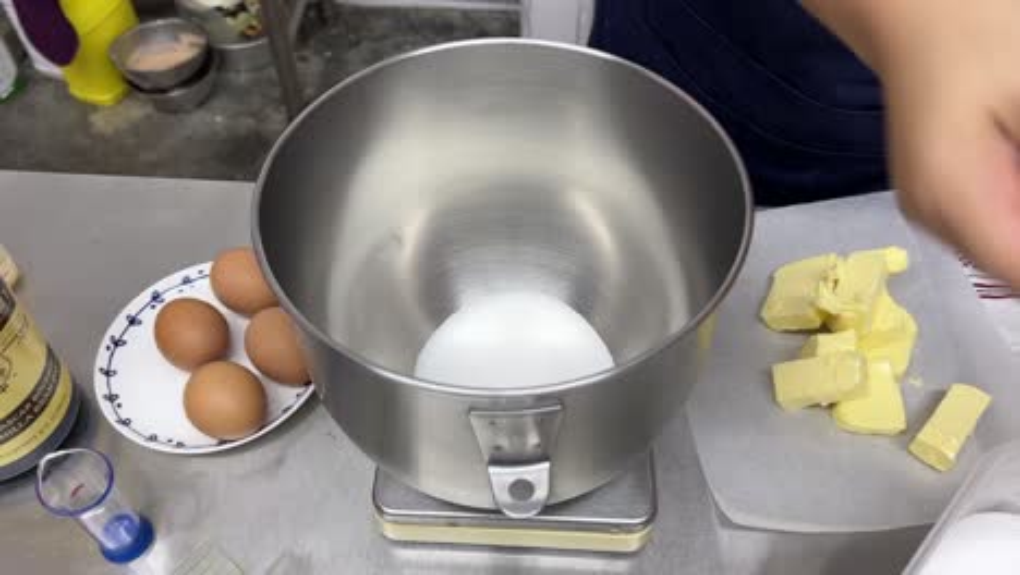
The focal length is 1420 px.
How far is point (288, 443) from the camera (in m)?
0.836
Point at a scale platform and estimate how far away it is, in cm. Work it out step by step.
Pixel: (545, 530)
Opposite edges: (378, 519), (654, 515)
Span in the image = sqrt((654 - 378)**2 + (519 - 515)**2) = 276 px
Real span ~ 14.9 cm
Depth = focal length * real span / span in the image = 1420 * 14.9 / 276 = 76.7 cm
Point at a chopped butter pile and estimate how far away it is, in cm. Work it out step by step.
Pixel: (859, 351)
Opposite edges: (787, 264), (953, 462)
Span in the image = sqrt((953 - 787)**2 + (462 - 264)**2) = 258 px
Real span ~ 15.4 cm
Depth = focal length * real span / span in the image = 1420 * 15.4 / 258 = 84.8 cm
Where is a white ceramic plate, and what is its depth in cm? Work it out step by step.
Pixel: (162, 384)
Opposite edges: (107, 332), (264, 434)
Span in the image = sqrt((264 - 107)**2 + (434 - 332)**2) = 187 px
Real span ~ 11.1 cm
Depth = focal length * real span / span in the image = 1420 * 11.1 / 187 = 84.3 cm
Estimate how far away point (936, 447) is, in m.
0.816
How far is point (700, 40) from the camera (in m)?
1.011
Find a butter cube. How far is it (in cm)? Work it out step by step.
Pixel: (951, 425)
Opposite edges: (925, 462), (977, 388)
Span in the image = sqrt((977 - 925)**2 + (462 - 388)**2) = 90 px
Real span ~ 5.2 cm
Depth = focal length * real span / span in the image = 1420 * 5.2 / 90 = 82.0 cm
